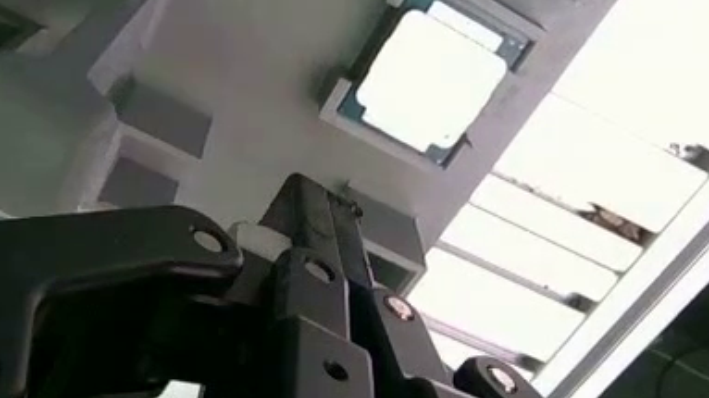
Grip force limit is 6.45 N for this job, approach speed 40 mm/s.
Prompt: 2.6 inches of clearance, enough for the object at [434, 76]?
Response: Yes

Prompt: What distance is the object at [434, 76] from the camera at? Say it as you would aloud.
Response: Ten inches

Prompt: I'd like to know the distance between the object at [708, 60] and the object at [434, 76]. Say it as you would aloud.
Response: Four inches

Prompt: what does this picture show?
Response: A black gripper over a grey surface with a shiny square part in a holder near the top and bright white panels on the right.

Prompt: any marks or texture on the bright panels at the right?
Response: They're mostly blown-out white, split by thin darker lines with a few dark brownish patches along them.

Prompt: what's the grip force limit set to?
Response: 6.45 N

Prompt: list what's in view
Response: black gripper, square part in a grey holder, grey blocks, bright white panels

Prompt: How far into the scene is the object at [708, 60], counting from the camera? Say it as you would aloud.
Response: Eleven inches

